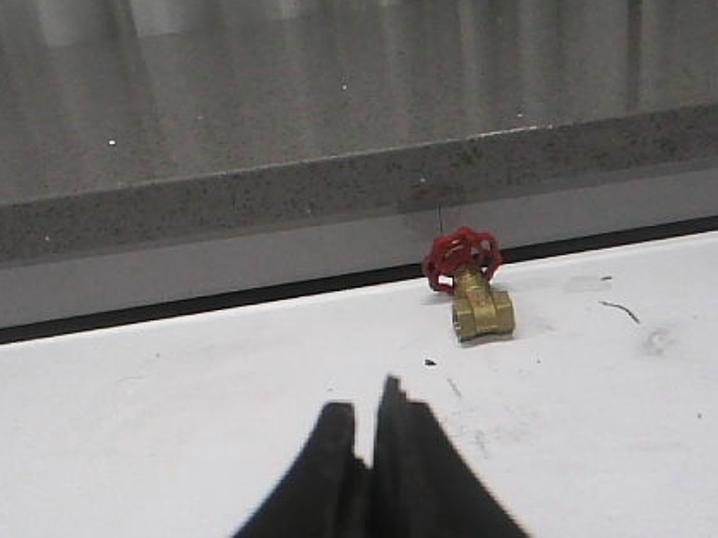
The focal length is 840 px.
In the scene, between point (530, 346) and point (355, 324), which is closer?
point (530, 346)

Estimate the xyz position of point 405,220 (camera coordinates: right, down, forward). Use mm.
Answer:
(32, -34, 576)

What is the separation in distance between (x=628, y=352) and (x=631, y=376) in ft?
0.086

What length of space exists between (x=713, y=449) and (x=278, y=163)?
1.021 feet

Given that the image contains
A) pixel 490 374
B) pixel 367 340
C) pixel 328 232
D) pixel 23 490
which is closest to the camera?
pixel 23 490

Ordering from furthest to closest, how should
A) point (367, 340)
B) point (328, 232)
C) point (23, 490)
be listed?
point (328, 232) > point (367, 340) > point (23, 490)

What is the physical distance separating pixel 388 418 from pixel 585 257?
499mm

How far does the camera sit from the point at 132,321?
1.911ft

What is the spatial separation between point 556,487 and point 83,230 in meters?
0.343

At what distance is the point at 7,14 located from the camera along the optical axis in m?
1.116

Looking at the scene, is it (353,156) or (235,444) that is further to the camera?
(353,156)

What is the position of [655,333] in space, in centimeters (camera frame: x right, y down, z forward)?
(17.3, 3.7, 48.7)

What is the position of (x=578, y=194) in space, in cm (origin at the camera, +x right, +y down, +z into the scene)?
(15.3, -5.2, 58.4)

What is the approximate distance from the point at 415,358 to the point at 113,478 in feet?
0.584

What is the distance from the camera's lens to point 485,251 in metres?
0.543

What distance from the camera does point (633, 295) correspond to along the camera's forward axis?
53.3 centimetres

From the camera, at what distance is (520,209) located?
0.584m

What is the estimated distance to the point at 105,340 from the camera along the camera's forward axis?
56.2cm

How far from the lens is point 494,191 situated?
22.55 inches

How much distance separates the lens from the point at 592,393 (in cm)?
44.0

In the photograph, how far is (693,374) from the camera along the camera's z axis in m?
0.445

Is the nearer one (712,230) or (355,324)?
(355,324)

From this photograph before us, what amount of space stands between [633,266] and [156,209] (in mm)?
321
